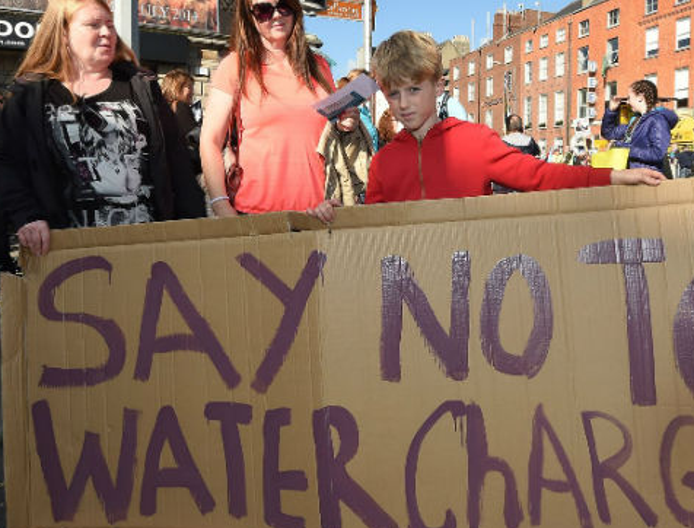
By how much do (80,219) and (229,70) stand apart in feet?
2.39

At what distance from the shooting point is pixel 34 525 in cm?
214

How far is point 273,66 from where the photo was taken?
96.3 inches

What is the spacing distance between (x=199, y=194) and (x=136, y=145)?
1.17 ft

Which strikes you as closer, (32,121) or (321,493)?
(321,493)

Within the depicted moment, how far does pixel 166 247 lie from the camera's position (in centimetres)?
199

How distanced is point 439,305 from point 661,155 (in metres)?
4.84

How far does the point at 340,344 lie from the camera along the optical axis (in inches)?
71.6

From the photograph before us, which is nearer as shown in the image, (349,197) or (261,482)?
(261,482)

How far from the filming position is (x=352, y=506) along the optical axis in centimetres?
182

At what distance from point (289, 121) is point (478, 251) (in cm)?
94

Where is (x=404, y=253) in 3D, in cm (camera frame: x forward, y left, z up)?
(180, -15, 3)

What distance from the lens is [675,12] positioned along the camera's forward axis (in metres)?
33.4

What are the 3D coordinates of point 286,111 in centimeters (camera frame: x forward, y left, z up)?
(236, 21, 53)

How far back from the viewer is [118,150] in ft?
7.90

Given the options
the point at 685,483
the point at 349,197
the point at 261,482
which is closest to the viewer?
the point at 685,483

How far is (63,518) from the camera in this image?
2.11m

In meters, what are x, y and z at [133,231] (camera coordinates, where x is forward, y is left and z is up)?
(2.02, 0.62, 0.10)

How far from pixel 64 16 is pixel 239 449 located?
62.5 inches

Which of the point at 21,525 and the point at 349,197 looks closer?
the point at 21,525

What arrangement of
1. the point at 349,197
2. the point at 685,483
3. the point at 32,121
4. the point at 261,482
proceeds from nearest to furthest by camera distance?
1. the point at 685,483
2. the point at 261,482
3. the point at 32,121
4. the point at 349,197

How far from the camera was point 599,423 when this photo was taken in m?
1.66

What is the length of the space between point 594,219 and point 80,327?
1.49 meters
